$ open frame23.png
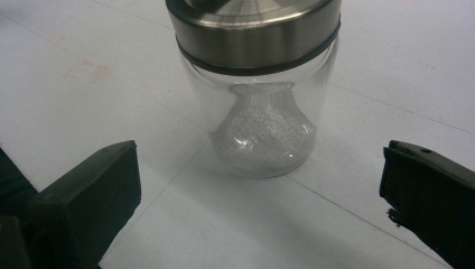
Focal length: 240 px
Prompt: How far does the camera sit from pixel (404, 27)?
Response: About 24cm

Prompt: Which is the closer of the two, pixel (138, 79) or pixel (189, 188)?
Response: Pixel (189, 188)

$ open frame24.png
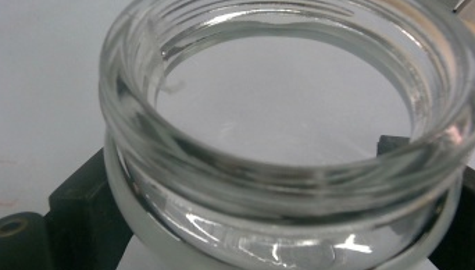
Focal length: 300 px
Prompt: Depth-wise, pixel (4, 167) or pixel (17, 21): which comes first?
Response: Pixel (4, 167)

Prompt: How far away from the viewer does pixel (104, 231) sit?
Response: About 7cm

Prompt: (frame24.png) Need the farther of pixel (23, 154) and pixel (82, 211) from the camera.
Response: Pixel (23, 154)

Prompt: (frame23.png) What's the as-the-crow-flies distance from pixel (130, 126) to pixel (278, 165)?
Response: About 13cm

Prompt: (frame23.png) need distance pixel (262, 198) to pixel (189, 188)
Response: About 5cm

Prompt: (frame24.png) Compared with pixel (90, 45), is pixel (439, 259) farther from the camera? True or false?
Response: False

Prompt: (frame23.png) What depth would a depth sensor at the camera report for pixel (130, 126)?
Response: About 21cm

